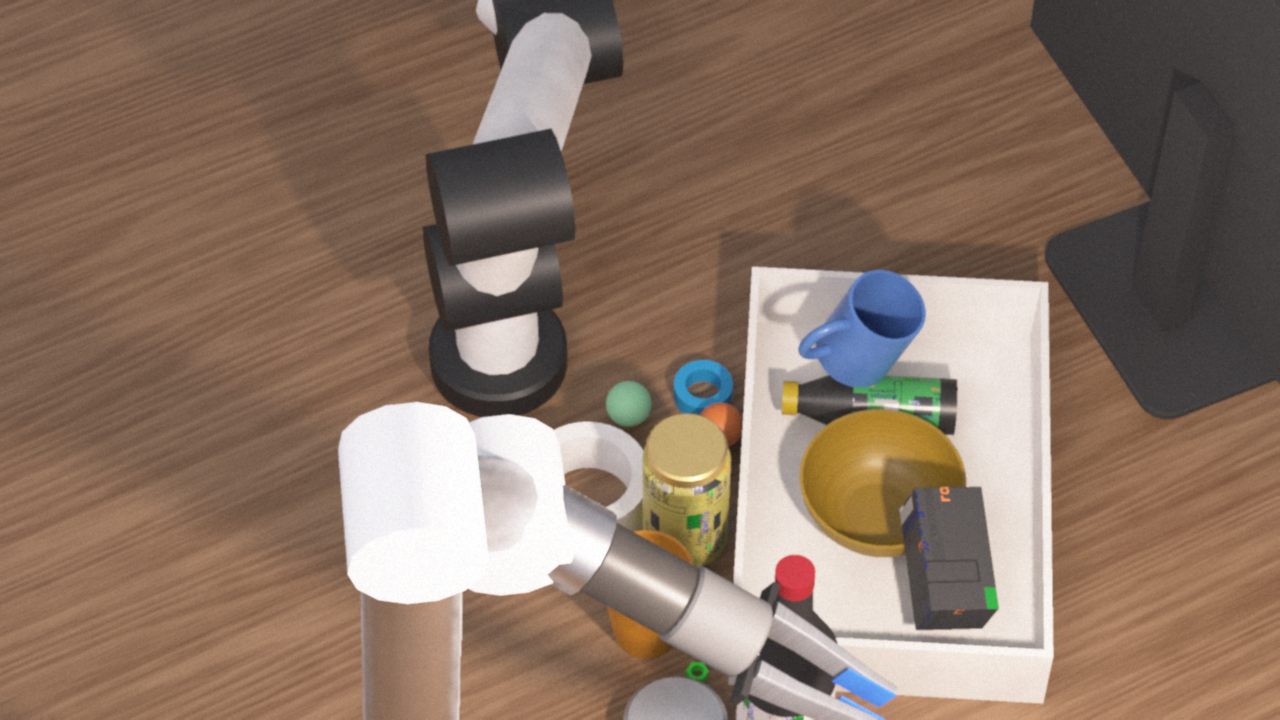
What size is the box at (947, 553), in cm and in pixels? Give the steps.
Real size ≈ 11.8 cm
Edge pixels: (939, 487), (958, 629)
Size in the image = √((958 - 939)² + (629 - 487)²) = 143 px
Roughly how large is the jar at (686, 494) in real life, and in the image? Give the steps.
Real size ≈ 11.8 cm
Edge pixels: (686, 413), (686, 547)
Size in the image = 547 - 413 = 134 px
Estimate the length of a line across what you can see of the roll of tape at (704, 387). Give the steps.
Real size ≈ 5.1 cm
Edge pixels: (674, 387), (732, 387)
Size in the image = 732 - 674 = 58 px
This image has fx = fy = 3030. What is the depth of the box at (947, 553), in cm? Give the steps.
Depth = focal length × real size / size in the image = 3030 × 11.8 / 143 = 250.0 cm
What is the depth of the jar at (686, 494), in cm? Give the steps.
Depth = focal length × real size / size in the image = 3030 × 11.8 / 134 = 266.8 cm
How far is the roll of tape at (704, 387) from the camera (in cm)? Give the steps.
Depth = focal length × real size / size in the image = 3030 × 5.1 / 58 = 266.4 cm
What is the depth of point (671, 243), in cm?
278.4
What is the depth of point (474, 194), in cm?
237.7
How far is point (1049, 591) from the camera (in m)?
2.478
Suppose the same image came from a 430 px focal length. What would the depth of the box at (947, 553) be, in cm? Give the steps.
Depth = focal length × real size / size in the image = 430 × 11.8 / 143 = 35.5 cm
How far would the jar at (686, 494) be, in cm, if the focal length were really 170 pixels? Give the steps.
Depth = focal length × real size / size in the image = 170 × 11.8 / 134 = 15.0 cm
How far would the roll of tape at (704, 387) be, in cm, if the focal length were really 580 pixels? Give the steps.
Depth = focal length × real size / size in the image = 580 × 5.1 / 58 = 51.0 cm
